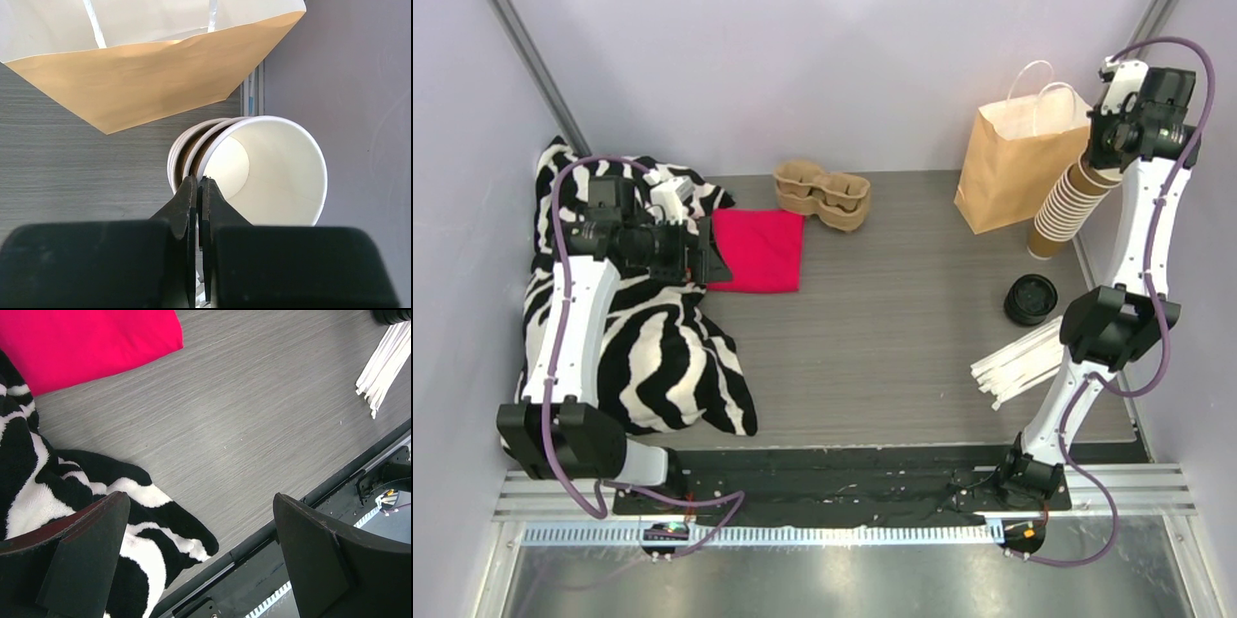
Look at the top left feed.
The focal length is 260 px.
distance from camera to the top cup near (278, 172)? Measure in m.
About 0.196 m.
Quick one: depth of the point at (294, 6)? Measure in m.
About 0.196 m from the camera.
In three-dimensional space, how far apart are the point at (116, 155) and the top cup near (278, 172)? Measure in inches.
12.2 in
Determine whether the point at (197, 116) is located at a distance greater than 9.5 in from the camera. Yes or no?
Yes
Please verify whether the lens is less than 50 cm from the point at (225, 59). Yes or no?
Yes
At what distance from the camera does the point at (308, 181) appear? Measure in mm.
The camera is 174 mm from the point at (308, 181).
